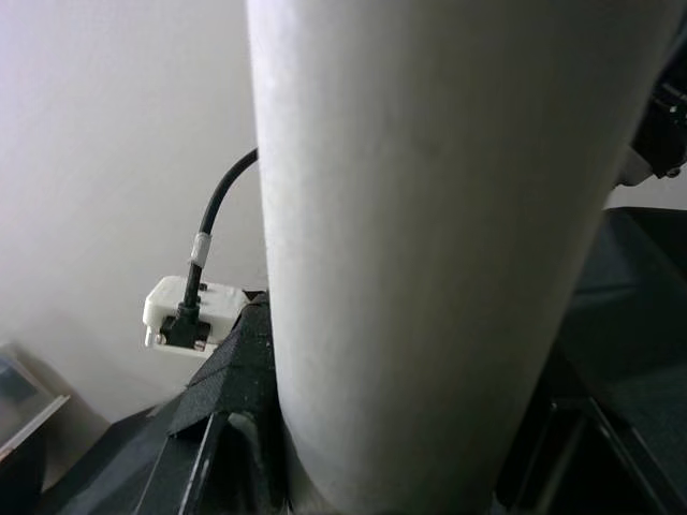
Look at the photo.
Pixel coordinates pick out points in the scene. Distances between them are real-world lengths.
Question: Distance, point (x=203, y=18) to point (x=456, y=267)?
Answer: Roughly 0.486 meters

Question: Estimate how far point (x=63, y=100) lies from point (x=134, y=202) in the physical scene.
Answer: Roughly 0.146 meters

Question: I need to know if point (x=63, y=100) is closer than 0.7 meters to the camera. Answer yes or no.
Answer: Yes

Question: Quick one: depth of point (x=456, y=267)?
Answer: Roughly 0.052 meters

